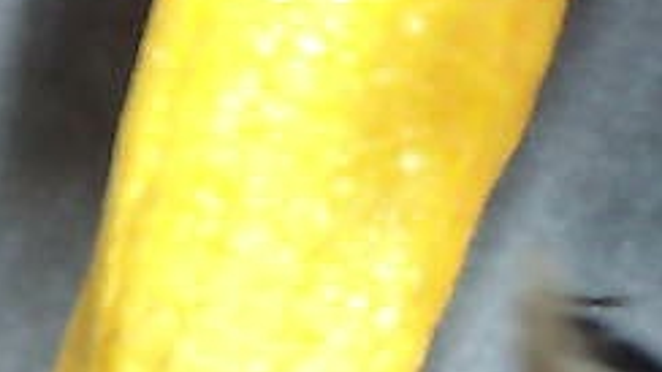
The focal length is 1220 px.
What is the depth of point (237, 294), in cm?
11.8
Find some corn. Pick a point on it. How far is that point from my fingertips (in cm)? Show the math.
Where the fingertips would meet: at (172, 321), depth ≈ 13.4 cm
Corn: at (294, 226), depth ≈ 11.6 cm
Ahead = object depth - fingertip depth = 11.6 - 13.4 = -1.8 cm
Right of the fingertips ≈ 1.2 cm
Down from the fingertips ≈ -1.2 cm
Total distance = √(ahead² + right² + down²) = √((-1.8)² + 1.2² + (-1.2)²) = 2.5 cm
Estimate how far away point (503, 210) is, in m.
0.15
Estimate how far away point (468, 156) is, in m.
0.12
